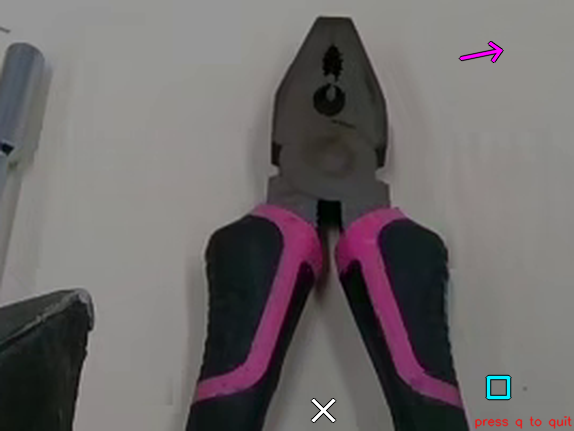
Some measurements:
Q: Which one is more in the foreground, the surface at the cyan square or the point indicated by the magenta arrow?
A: The surface at the cyan square
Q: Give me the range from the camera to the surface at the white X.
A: ~6.4 inches
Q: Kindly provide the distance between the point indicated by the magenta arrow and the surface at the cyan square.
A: ~3.7 inches
